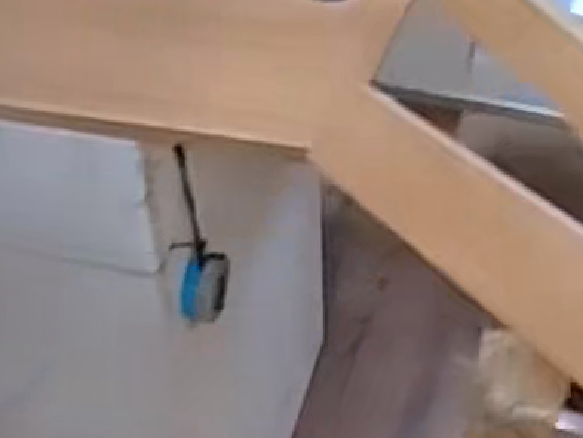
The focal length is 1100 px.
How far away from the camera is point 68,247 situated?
0.980 metres

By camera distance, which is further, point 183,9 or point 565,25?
point 183,9

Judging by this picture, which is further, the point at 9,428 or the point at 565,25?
the point at 9,428

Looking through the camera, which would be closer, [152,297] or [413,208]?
[413,208]

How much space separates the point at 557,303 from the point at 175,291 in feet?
1.988

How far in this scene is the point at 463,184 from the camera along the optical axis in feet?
1.630

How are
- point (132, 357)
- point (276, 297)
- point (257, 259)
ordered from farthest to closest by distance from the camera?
point (276, 297), point (257, 259), point (132, 357)

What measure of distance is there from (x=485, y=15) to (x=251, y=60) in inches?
14.36

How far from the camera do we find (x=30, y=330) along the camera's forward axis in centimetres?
108.4

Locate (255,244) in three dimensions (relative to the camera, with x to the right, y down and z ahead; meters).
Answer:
(-0.039, 0.028, 1.199)

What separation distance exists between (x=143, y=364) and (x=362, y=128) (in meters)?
0.583

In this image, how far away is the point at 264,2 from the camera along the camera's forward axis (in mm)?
929

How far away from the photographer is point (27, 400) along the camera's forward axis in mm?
1147

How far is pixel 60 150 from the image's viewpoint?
878 mm

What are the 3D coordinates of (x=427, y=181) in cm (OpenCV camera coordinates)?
(6.4, -1.7, 51.4)

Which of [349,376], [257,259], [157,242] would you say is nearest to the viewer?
[157,242]

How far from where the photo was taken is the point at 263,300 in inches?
50.30

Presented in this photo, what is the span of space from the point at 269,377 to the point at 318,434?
0.312 m

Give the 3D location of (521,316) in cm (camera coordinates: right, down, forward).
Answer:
(9.5, 4.0, 45.6)

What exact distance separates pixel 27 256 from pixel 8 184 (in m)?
0.109

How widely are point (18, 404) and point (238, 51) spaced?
0.490 metres

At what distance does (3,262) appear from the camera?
1.035 m

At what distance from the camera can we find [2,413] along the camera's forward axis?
45.83 inches
